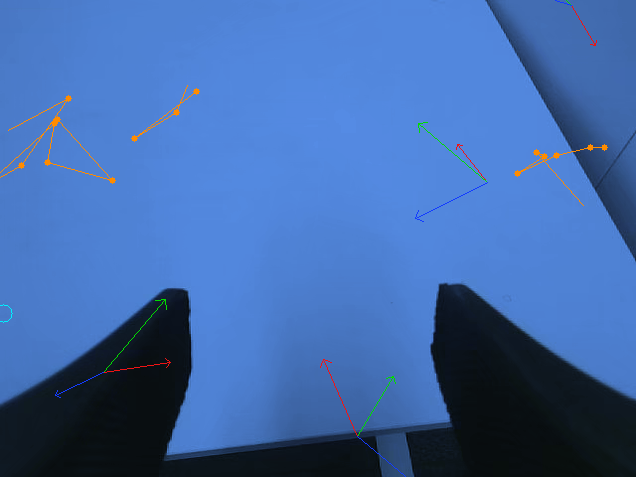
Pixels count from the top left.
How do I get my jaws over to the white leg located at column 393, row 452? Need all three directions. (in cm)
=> 5.6 centimeters to the right, 21.3 centimeters down and 14.2 centimeters forward
